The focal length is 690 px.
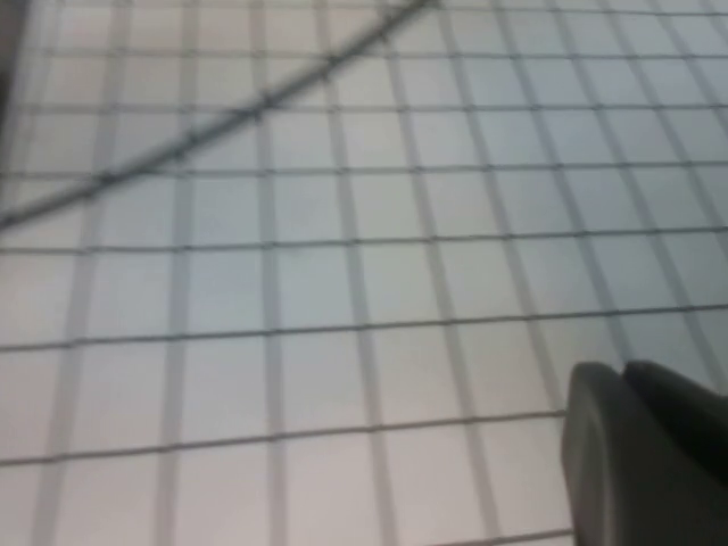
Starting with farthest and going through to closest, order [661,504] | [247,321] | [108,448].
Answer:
[247,321] > [108,448] > [661,504]

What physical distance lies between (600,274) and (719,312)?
6.0 cm

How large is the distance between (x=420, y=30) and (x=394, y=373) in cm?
25.6

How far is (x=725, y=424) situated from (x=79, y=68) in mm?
386

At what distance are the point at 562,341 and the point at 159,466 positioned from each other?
0.604 ft

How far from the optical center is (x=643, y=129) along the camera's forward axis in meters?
0.418

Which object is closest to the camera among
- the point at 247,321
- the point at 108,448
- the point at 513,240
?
the point at 108,448

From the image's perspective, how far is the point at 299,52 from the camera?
16.62 inches

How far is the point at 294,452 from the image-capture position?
0.272 meters

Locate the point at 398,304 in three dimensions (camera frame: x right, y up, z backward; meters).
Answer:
(0.020, -0.011, -0.320)

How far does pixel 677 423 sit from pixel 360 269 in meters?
0.241

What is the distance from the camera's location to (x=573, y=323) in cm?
32.6

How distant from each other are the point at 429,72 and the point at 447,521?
274mm

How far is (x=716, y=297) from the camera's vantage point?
0.347 m

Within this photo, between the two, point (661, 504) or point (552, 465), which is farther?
point (552, 465)

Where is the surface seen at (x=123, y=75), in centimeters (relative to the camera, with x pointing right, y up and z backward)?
(-13.0, 11.6, -39.1)

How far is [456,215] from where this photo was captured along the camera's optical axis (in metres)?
0.358

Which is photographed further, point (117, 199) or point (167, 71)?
point (167, 71)

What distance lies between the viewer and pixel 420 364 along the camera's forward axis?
0.993ft

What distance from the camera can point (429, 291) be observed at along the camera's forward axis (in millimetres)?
326

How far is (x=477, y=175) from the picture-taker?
37.7 cm

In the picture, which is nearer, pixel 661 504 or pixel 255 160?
pixel 661 504

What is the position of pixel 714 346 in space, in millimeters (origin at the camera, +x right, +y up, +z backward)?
(171, -31, -329)
